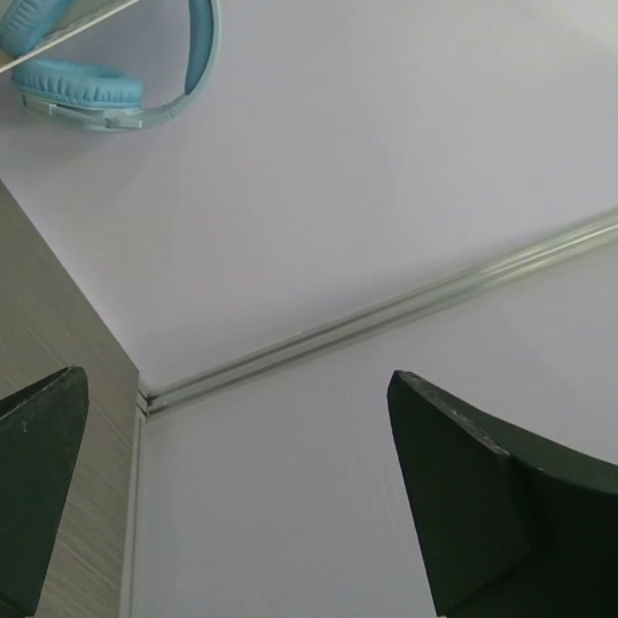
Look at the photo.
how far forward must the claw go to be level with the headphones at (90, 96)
36cm

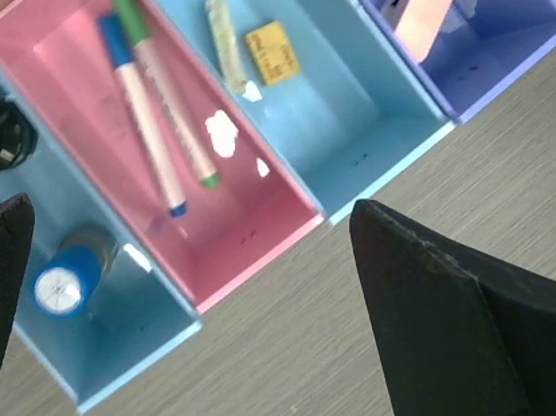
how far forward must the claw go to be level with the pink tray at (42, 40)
16cm

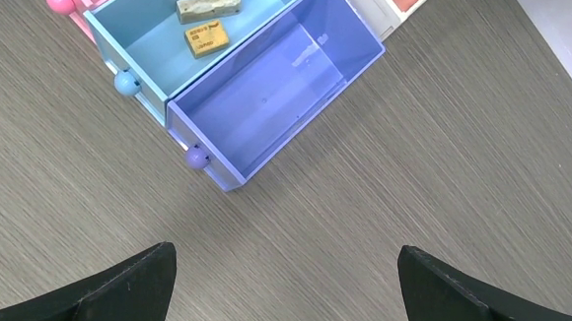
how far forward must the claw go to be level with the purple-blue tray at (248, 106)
21cm

